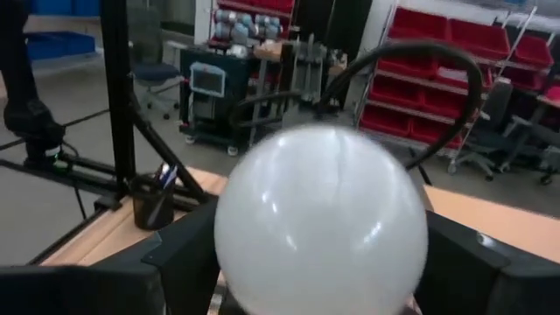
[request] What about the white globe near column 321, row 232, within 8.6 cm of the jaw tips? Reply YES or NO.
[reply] YES
